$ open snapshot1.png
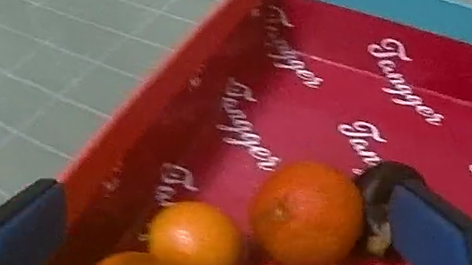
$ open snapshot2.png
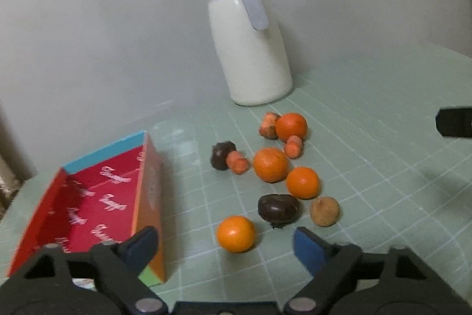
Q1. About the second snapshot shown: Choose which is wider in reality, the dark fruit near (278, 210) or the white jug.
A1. white jug

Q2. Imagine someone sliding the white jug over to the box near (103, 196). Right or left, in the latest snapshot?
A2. left

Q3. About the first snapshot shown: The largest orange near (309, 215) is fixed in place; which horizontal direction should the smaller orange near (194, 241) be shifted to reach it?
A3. right

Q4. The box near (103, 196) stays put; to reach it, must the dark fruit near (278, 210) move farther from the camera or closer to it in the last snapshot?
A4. farther

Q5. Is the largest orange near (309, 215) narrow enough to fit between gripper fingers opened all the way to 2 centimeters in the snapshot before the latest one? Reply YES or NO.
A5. NO

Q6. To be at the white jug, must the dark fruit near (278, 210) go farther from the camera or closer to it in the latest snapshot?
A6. farther

